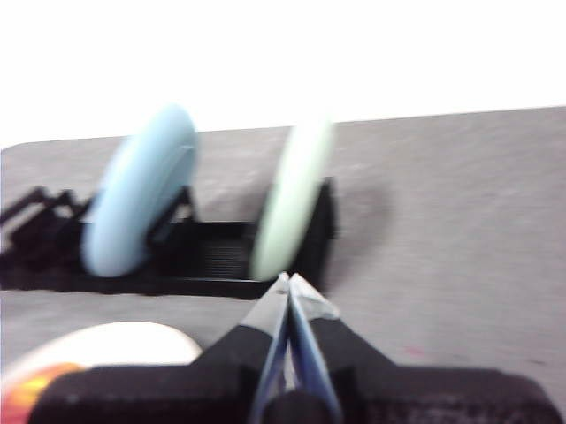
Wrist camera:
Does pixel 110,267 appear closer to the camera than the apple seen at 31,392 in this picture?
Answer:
No.
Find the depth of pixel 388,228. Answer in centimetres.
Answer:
47.1 cm from the camera.
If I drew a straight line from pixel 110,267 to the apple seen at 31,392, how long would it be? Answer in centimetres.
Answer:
~12.9 cm
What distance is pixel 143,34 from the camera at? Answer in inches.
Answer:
Roughly 30.5 in.
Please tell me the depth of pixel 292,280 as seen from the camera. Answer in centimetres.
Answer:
About 12.8 cm from the camera.
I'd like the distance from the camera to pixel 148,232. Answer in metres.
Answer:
Depth: 0.397 m.
